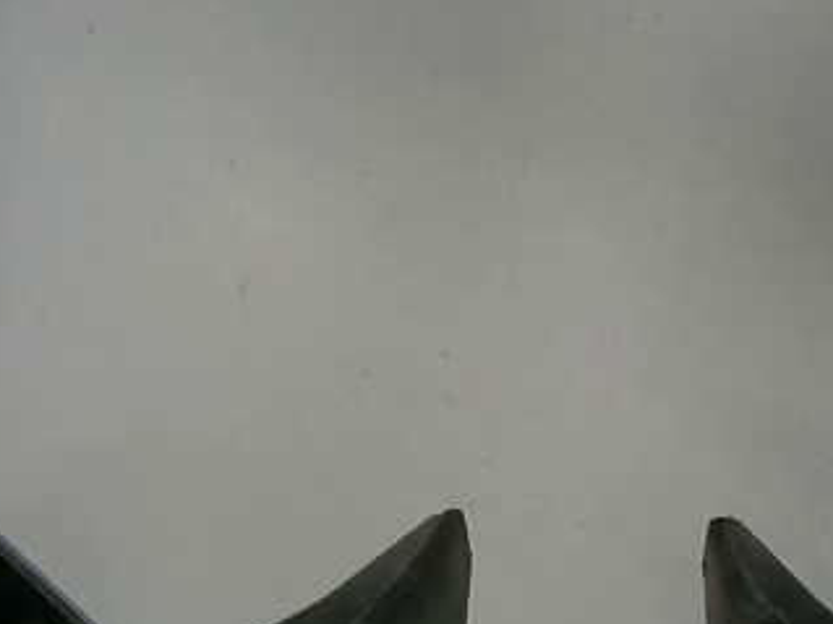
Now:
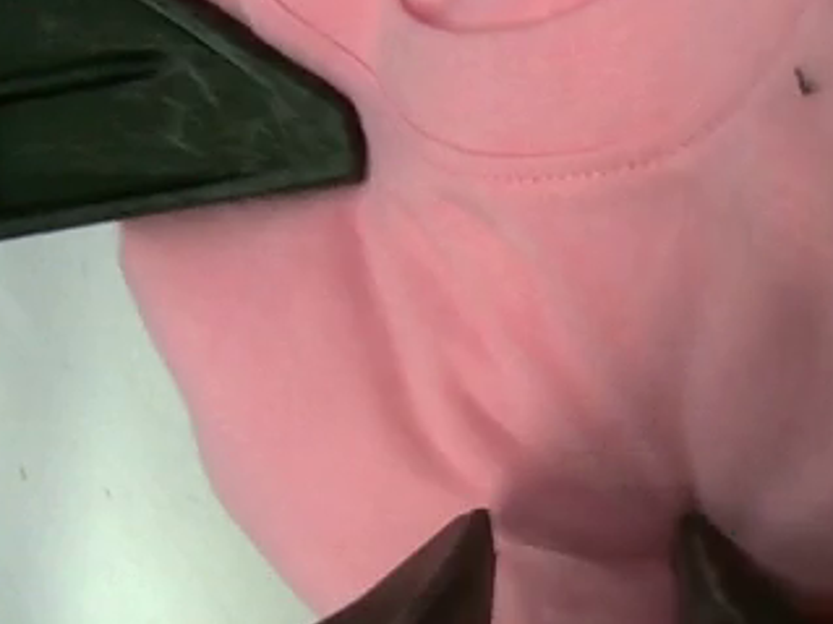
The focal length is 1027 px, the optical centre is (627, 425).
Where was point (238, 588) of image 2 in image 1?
[256, 6]
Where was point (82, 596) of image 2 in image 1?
[38, 184]
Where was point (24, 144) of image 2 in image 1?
out of view
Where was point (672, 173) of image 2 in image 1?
out of view
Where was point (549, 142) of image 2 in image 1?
out of view
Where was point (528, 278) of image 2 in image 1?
out of view
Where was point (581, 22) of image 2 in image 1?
out of view
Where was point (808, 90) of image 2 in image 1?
out of view
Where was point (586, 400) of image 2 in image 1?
out of view
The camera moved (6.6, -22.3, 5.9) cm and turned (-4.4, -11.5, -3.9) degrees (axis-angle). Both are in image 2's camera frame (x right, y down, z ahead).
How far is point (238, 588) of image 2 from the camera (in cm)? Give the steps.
Match in image 1: (256, 6)
Lens distortion: small
With the camera's turn undone = (256, 6) rotated by (4.4, 11.5, 3.9) degrees = (498, -84)
Parallax in y = -84 − 588 = -672 px
Pixels from centre = -84 − 425 = -509 px
Depth = (focal length × move down − pixels from centre × move ahead) / parallax = (1027 × (-22.3) − (-509) × 5.9) / (-672) = (-22902.1 − (-3003.1)) / (-672) = -19899 / (-672) = 29.6 cm
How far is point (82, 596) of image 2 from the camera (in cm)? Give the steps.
Match in image 1: (38, 184)
Lens distortion: small
With the camera's turn undone = (38, 184) rotated by (4.4, 11.5, 3.9) degrees = (296, 93)
Parallax in y = 93 − 596 = -503 px
Pixels from centre = 93 − 425 = -332 px
Depth = (focal length × move down − pixels from centre × move ahead) / parallax = (1027 × (-22.3) − (-332) × 5.9) / (-503) = (-22902.1 − (-1958.8)) / (-503) = -20943.3 / (-503) = 41.6 cm
